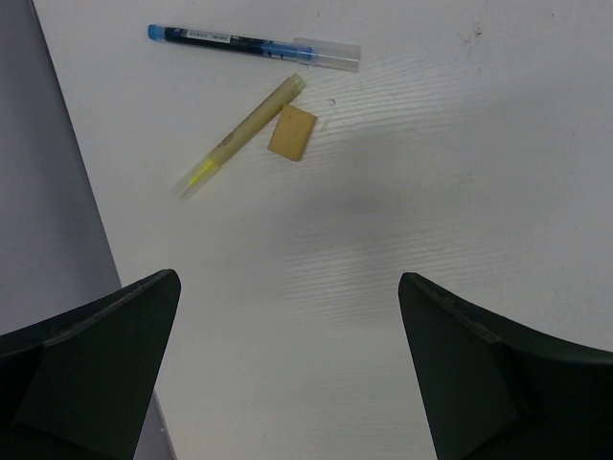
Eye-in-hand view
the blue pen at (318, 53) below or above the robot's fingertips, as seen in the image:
above
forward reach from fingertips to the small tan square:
0.128 m
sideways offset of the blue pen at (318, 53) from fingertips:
right 0.015 m
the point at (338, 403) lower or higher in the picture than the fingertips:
lower
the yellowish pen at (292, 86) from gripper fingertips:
0.147 m
